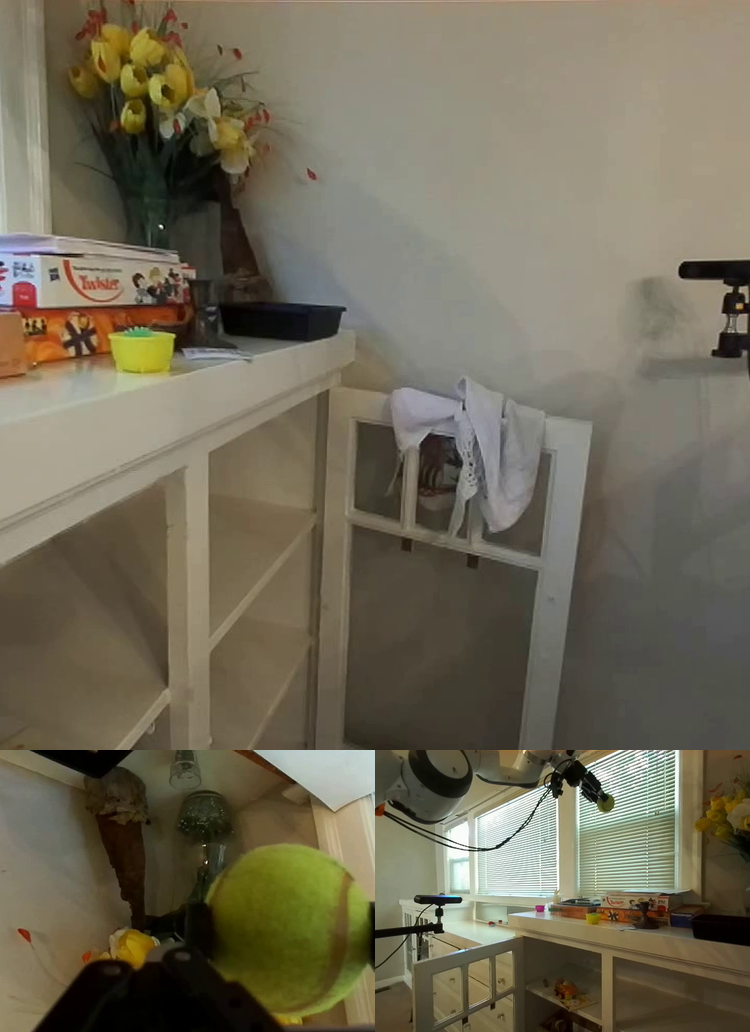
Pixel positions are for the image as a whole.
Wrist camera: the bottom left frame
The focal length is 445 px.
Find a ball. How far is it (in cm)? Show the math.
Location: (287, 921)
Endpoints: (223, 873), (357, 980)
Size in pixels = sqrt((357 - 223)^2 + (980 - 873)^2) = 171 px
True size: about 5.8 cm
Depth = focal length * true size / size in pixels = 445 * 5.8 / 171 = 15.1 cm
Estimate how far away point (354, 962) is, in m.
0.146
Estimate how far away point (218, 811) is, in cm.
83.2
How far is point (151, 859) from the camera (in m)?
0.828
